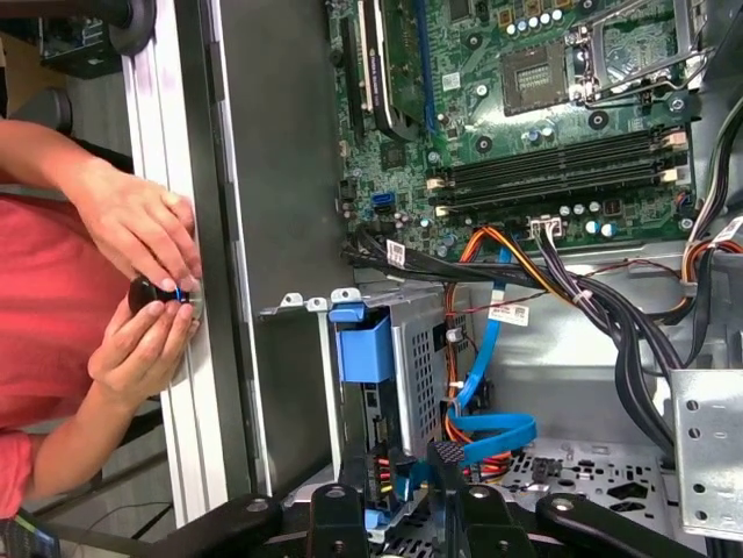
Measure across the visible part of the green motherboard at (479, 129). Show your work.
Actual size: about 24.7 cm
Edges: (339, 129), (687, 129)
Apparent size = 687 - 339 = 348 px
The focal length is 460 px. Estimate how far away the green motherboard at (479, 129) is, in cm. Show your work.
Distance from the camera = focal length * actual size / apparent size = 460 * 24.7 / 348 = 32.6 cm
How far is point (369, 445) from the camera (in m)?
0.236
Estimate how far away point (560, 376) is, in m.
0.337
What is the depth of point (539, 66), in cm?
31.2
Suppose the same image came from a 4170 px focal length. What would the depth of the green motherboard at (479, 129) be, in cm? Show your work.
Distance from the camera = focal length * actual size / apparent size = 4170 * 24.7 / 348 = 296.0 cm
